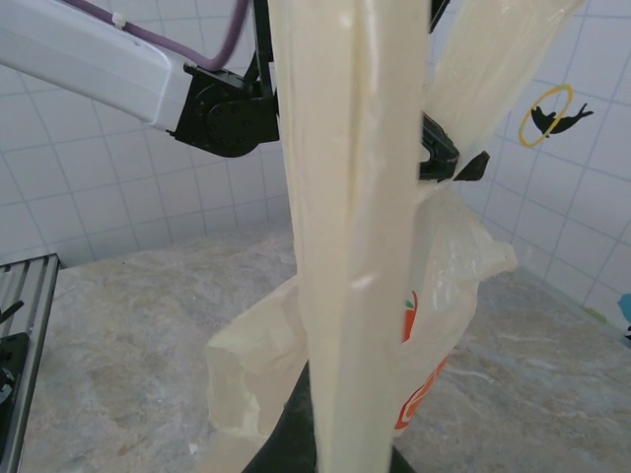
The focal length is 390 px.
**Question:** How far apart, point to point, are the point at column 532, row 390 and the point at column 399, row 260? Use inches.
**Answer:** Approximately 19.1 in.

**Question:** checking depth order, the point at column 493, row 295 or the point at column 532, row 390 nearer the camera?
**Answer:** The point at column 532, row 390.

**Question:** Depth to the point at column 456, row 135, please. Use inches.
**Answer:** Approximately 9.3 in.

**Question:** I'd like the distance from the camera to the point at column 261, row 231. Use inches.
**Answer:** Approximately 30.3 in.

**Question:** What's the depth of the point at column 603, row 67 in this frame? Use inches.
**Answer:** Approximately 19.3 in.

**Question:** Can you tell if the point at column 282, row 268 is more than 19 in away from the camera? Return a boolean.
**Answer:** True

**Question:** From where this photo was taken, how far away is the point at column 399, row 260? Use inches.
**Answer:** Approximately 2.4 in.

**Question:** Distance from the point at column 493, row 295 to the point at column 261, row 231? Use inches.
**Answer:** Approximately 17.1 in.

